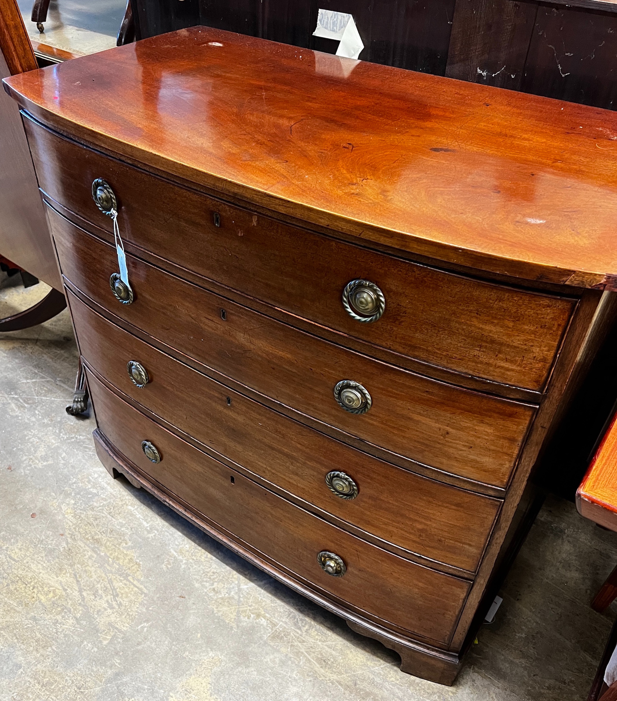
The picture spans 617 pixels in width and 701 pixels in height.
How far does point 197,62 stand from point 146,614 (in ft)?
4.03

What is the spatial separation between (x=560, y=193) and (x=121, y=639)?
50.5 inches

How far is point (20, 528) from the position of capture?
1.62 metres

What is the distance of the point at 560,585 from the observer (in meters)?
1.55

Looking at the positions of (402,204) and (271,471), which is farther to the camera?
(271,471)

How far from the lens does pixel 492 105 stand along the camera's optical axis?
1.12 metres

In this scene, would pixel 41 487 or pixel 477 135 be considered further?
pixel 41 487

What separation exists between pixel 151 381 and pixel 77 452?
24.7 inches

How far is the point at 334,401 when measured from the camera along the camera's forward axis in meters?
1.04

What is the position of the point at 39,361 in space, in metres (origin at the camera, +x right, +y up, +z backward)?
(-0.93, -0.04, -2.14)

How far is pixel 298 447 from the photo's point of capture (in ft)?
3.78

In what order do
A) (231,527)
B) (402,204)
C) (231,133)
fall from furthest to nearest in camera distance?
(231,527)
(231,133)
(402,204)

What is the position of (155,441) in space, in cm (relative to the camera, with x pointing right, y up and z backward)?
(-37, -22, -149)

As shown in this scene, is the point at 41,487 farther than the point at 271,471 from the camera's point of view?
Yes

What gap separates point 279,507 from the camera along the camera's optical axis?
129cm

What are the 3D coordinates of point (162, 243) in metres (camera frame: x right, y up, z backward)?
(-0.26, 0.19, -1.09)

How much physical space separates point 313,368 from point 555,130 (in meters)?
0.57

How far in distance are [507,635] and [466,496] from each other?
64 cm

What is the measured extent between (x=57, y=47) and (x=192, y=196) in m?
1.36

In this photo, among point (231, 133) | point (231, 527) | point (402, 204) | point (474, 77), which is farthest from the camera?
point (231, 527)

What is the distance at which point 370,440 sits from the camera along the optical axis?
103cm

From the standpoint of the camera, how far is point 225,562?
1.57 meters

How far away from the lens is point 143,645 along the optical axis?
4.56ft
